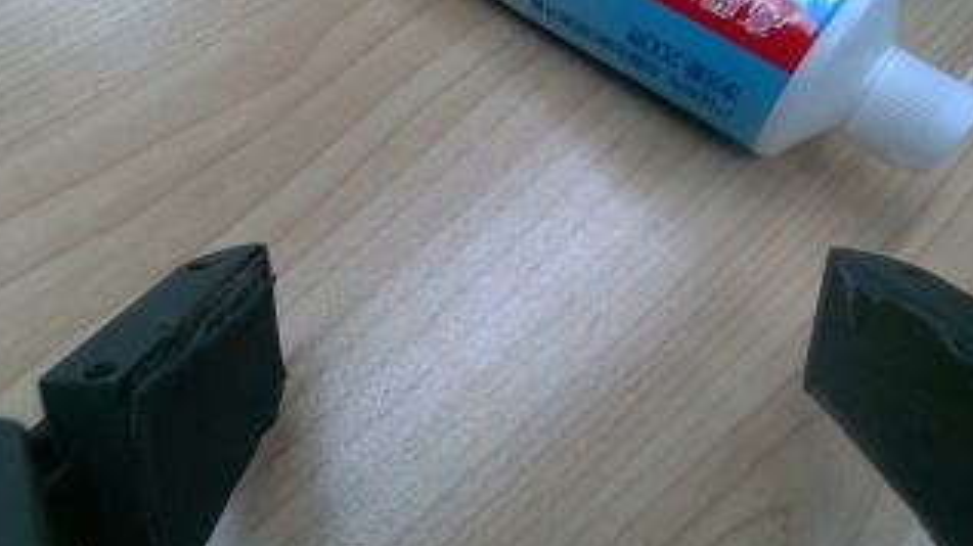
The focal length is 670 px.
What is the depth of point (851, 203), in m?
0.132
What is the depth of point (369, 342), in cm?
11.3
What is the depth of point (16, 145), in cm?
12.4
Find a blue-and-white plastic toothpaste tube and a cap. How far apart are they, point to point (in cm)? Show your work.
Blue-and-white plastic toothpaste tube: at (735, 13), depth ≈ 11.1 cm
Cap: at (922, 108), depth ≈ 11.1 cm
Gap across the image ≈ 3.5 cm
Depth gap = 11.1 - 11.1 = 0.0 cm
Total distance = sqrt(gap across the image^2 + depth gap^2) = sqrt(3.5^2 + 0.0^2) = 3.5 cm
